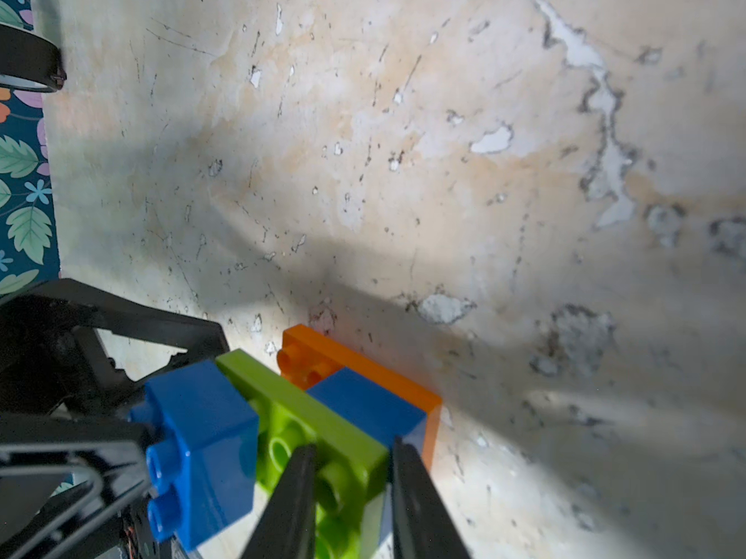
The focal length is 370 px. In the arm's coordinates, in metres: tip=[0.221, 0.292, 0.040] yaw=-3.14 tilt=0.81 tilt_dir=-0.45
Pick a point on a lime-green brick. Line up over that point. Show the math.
Lime-green brick: pixel (299, 422)
Spot straight below the gripper: (344, 467)
Offset right in the picture: about -0.007 m
Offset up in the picture: about 0.011 m
Picture right, in the arm's axes = (cos(yaw), sin(yaw)) = (cos(-3.14), sin(-3.14)) = (-1.000, -0.002)
Picture up, in the arm's axes = (-sin(yaw), cos(yaw)) = (0.002, -1.000)
Move = offset right * picture right + offset up * picture up = -0.007 * (-1.000, -0.002) + 0.011 * (0.002, -1.000) = (0.007, -0.011) m
New position = tip + move = (0.221, 0.292) + (0.007, -0.011) = (0.228, 0.281) m
Length of the move = sqrt(0.007^2 + (-0.011)^2) = 0.013 m
Lined up to begin with (within 0.02 m)? 0.013 < 0.02, so yes
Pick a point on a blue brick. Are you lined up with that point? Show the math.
Blue brick: pixel (203, 462)
Spot straight below the gripper: (344, 467)
Offset right in the picture: about -0.019 m
Offset up in the picture: about 0.005 m
Picture right, in the arm's axes = (cos(yaw), sin(yaw)) = (cos(-3.14), sin(-3.14)) = (-1.000, -0.002)
Picture up, in the arm's axes = (-sin(yaw), cos(yaw)) = (0.002, -1.000)
Move = offset right * picture right + offset up * picture up = -0.019 * (-1.000, -0.002) + 0.005 * (0.002, -1.000) = (0.019, -0.005) m
New position = tip + move = (0.221, 0.292) + (0.019, -0.005) = (0.240, 0.287) m
Length of the move = sqrt(0.019^2 + (-0.005)^2) = 0.01965 m
Lined up (within 0.02 m)? 0.01965 < 0.02, so yes
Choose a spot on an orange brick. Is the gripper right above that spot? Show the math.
Orange brick: pixel (311, 357)
Spot straight below the gripper: (344, 467)
Offset right in the picture: about -0.034 m
Offset up in the picture: about 0.011 m
Picture right, in the arm's axes = (cos(yaw), sin(yaw)) = (cos(-3.14), sin(-3.14)) = (-1.000, -0.002)
Picture up, in the arm's axes = (-sin(yaw), cos(yaw)) = (0.002, -1.000)
Move = offset right * picture right + offset up * picture up = -0.034 * (-1.000, -0.002) + 0.011 * (0.002, -1.000) = (0.034, -0.011) m
New position = tip + move = (0.221, 0.292) + (0.034, -0.011) = (0.255, 0.281) m
Length of the move = sqrt(0.034^2 + (-0.011)^2) = 0.036 m
Lined up (within 0.02 m)? 0.036 >= 0.02, so no
